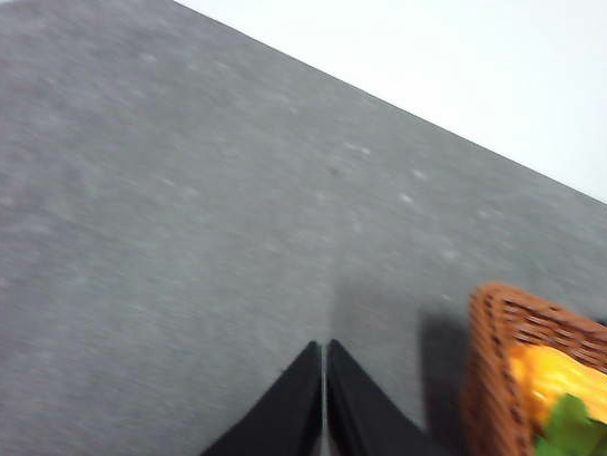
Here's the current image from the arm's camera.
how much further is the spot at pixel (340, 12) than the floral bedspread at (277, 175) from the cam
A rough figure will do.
not found
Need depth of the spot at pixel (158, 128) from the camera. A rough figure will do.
42 cm
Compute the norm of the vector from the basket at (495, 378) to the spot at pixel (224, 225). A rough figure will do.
20 cm
